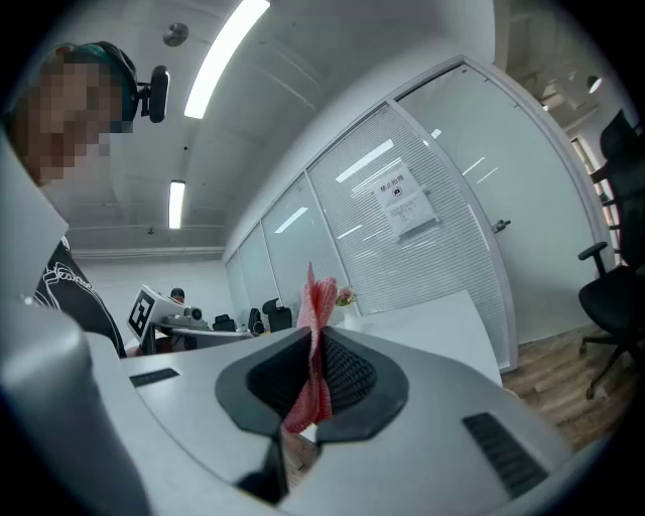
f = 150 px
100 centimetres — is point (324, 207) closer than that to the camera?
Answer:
No
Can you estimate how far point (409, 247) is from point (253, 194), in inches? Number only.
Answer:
107.3
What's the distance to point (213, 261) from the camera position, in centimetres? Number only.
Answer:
394.0
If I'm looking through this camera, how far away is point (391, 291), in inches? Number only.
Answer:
44.2
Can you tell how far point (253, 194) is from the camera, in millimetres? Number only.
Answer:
2655
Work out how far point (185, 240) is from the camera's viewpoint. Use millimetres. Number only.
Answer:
3355
